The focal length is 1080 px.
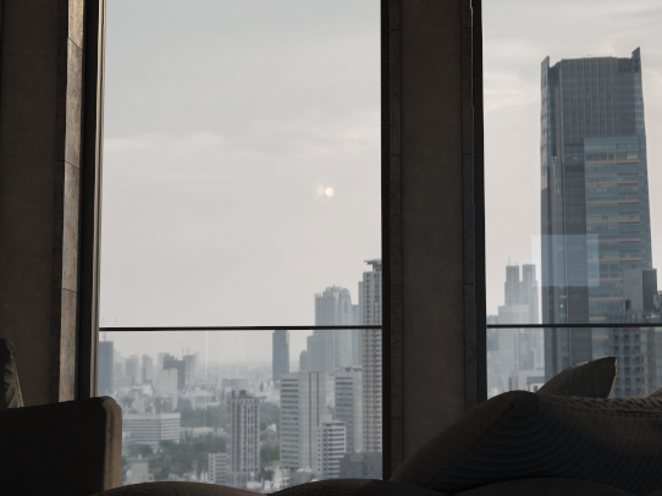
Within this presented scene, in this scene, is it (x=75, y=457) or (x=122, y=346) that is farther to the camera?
(x=122, y=346)

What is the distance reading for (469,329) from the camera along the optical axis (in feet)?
15.9

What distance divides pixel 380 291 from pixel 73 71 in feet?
5.97

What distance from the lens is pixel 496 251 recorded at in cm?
517

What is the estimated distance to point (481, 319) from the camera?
5.09 meters

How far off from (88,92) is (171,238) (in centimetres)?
85

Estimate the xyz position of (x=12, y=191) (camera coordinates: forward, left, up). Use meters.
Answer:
(5.19, 1.50, 0.27)

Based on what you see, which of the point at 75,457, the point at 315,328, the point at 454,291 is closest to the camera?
the point at 75,457

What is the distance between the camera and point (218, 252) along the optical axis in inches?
209

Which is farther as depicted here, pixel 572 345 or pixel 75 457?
pixel 572 345

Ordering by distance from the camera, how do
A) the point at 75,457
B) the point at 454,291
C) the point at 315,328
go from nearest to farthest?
the point at 75,457 → the point at 454,291 → the point at 315,328

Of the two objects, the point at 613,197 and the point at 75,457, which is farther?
the point at 613,197

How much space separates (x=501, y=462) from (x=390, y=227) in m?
4.04

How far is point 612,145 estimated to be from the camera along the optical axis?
5180 millimetres

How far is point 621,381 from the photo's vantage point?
5.02m

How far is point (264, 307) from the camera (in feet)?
17.2

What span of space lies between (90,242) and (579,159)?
2416mm

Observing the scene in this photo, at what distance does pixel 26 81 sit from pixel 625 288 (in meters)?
3.03

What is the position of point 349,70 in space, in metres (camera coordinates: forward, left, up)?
(5.37, -0.10, 0.88)

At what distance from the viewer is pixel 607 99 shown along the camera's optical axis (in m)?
5.22

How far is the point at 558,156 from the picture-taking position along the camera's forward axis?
520 centimetres

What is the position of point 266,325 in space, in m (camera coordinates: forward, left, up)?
(5.24, 0.31, -0.38)

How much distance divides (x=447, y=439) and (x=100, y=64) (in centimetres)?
461
